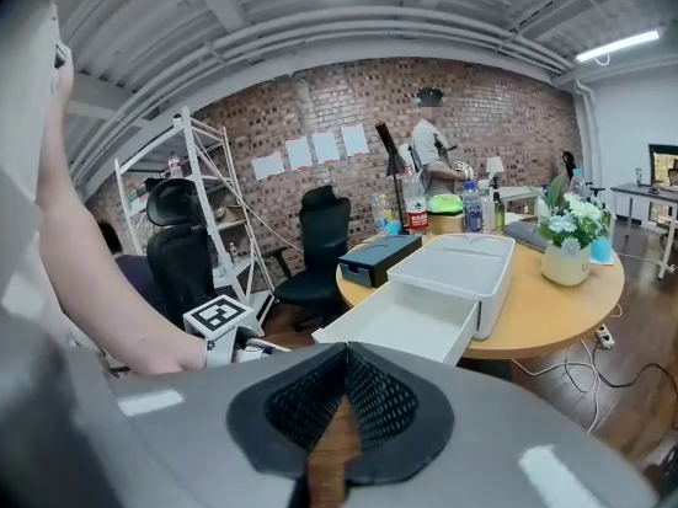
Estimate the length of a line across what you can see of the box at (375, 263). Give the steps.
True size ≈ 26.1 cm
Edges: (345, 278), (421, 243)
Size in pixels = √((421 − 345)² + (278 − 243)²) = 84 px
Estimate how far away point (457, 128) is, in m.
1.580
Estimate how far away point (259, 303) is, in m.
1.715
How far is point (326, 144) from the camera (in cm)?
159.5
